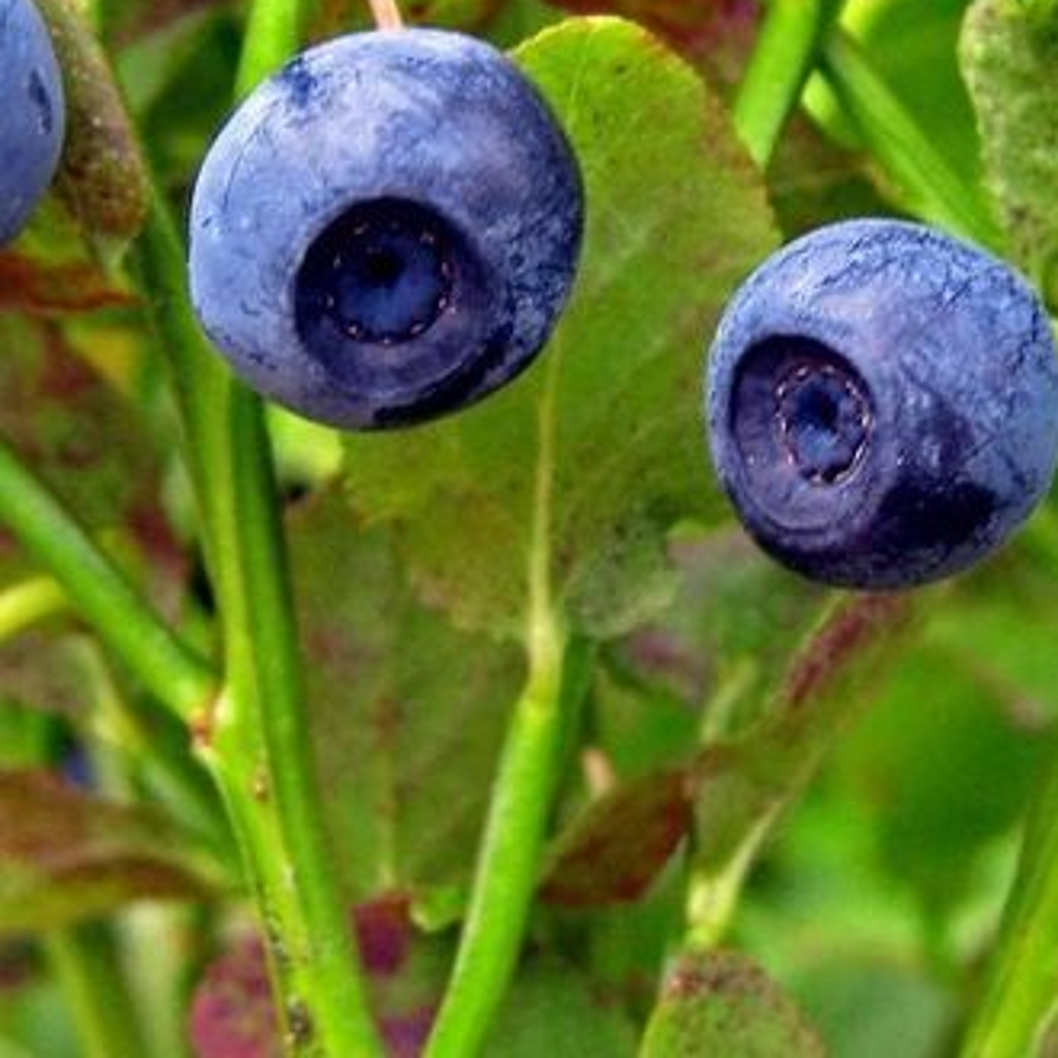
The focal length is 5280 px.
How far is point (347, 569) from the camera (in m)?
0.12
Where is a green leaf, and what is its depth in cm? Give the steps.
Pixel: (597, 360)
Edge pixels: (501, 629), (687, 65)
Apparent size = √((687 - 501)² + (629 - 65)²) = 594 px
Physical size ≈ 1.2 cm
Depth = focal length · physical size / apparent size = 5280 · 1.2 / 594 = 10.7 cm
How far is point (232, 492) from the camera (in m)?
0.11
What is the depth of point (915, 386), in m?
0.10
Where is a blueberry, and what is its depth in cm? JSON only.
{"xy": [386, 229], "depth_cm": 10.0}
